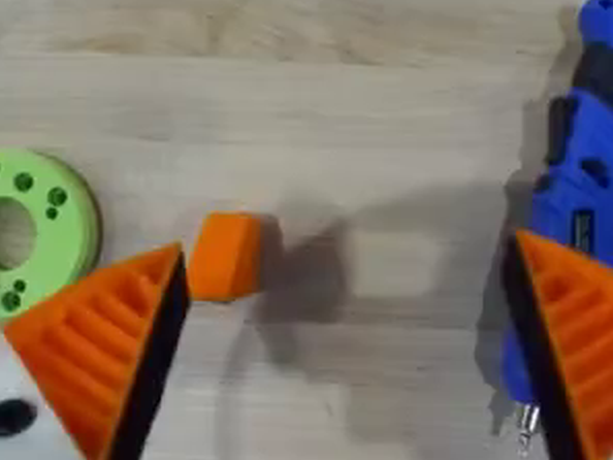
(1) Please tell me the depth of the point at [279, 29] as seen from the camera. Measure in cm. Round it. Answer in JSON.
Solution: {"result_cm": 40}
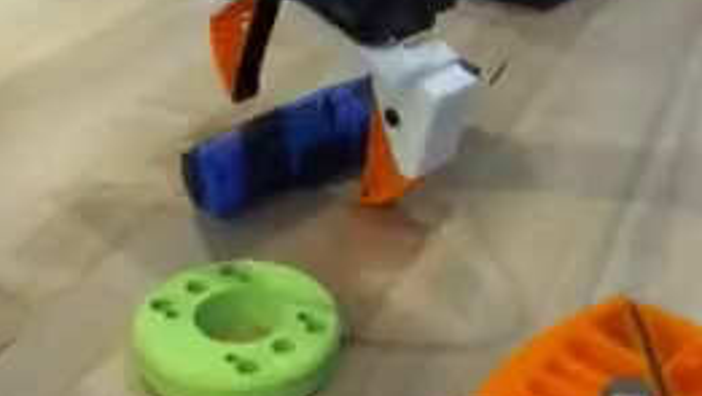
(2) Please tell me the depth of the point at [466, 168] as seen from the camera. Measure in cm. Round it. Answer in JSON.
Solution: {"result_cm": 58}
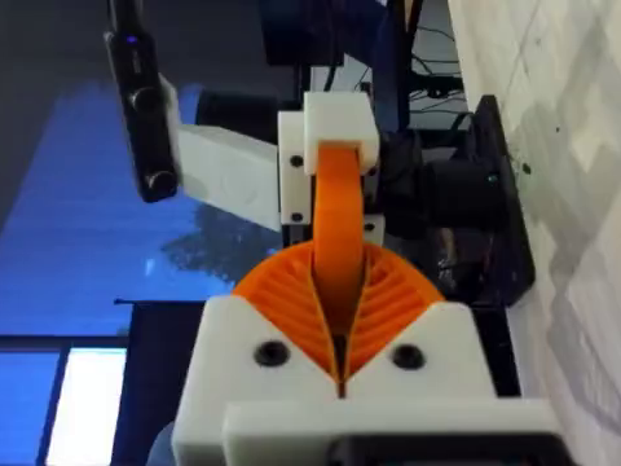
(3) Please tell me the depth of the point at [133, 206] as seen from the camera. Measure in cm. Round it. Answer in JSON.
Solution: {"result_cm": 276}
